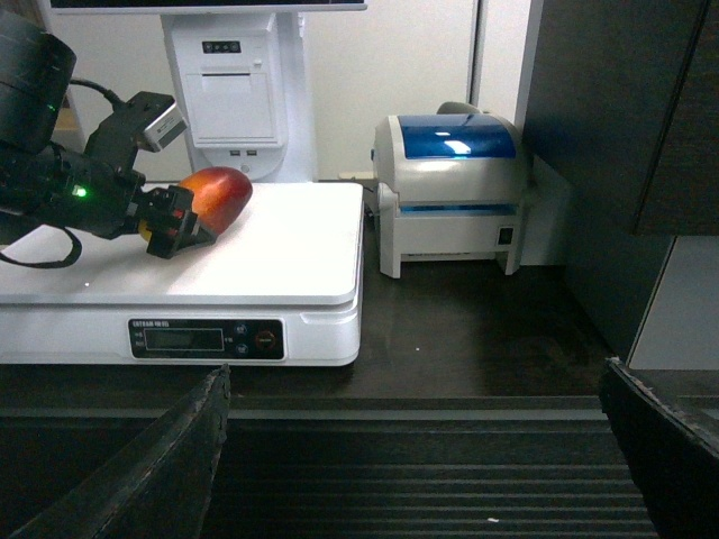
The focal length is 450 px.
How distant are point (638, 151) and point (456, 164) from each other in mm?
230

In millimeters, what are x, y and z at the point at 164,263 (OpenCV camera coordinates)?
(-183, -15, 413)

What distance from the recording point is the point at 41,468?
0.410 metres

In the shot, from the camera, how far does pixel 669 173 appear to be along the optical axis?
27.4cm

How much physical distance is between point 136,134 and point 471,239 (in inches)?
14.30

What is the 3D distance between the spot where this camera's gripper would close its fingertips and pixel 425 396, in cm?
30.6

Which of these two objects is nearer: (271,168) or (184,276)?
(184,276)

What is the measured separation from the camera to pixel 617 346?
0.431m

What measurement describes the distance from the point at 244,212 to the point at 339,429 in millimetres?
271

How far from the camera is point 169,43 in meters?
0.569

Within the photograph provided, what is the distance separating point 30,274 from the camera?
400mm

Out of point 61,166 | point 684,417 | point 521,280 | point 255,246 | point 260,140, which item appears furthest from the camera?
point 260,140

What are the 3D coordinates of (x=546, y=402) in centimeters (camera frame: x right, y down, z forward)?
(15.7, 10.6, 39.2)

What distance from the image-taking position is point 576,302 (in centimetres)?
51.1

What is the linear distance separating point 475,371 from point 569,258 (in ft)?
0.689

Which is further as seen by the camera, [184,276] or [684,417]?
[184,276]

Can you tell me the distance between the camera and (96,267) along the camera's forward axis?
0.408m

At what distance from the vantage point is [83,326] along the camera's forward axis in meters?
0.382

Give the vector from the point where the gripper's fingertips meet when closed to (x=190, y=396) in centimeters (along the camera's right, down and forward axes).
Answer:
(-4.3, 0.0, -1.3)

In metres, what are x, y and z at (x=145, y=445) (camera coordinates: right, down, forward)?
(-0.037, 0.028, 0.076)

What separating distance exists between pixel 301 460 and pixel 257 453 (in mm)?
40

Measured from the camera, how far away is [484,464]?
1.369 feet

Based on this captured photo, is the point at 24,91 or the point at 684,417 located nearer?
the point at 684,417

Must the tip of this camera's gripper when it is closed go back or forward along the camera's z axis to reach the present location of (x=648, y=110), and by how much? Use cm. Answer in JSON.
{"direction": "forward", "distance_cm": 17.5}

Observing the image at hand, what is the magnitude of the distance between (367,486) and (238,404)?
14.9cm

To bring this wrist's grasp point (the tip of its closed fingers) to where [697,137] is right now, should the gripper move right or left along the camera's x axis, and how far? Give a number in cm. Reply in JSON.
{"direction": "right", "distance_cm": 18.5}

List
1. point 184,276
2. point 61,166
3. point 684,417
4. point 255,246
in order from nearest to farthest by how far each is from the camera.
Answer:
1. point 684,417
2. point 61,166
3. point 184,276
4. point 255,246
